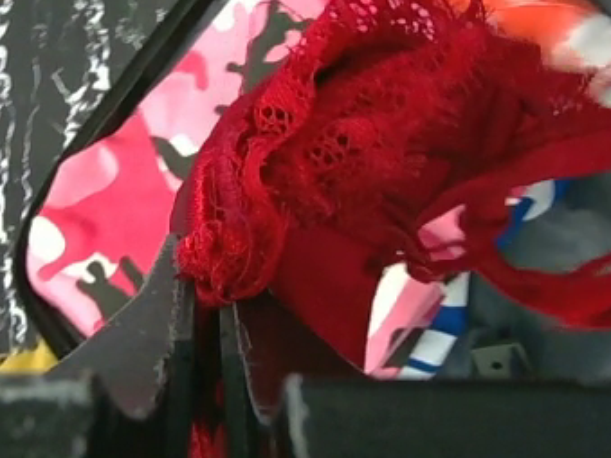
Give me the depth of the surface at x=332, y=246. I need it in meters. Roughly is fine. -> Its depth is about 0.14 m.
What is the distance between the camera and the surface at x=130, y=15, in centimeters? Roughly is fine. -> Around 67 cm.
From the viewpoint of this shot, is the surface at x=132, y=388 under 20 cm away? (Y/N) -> Y
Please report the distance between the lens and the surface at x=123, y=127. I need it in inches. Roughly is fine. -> About 20 in from the camera.
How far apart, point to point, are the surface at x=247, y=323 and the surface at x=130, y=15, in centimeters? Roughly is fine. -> About 64 cm, straight-line.
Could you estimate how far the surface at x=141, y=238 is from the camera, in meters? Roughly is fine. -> About 0.48 m from the camera.
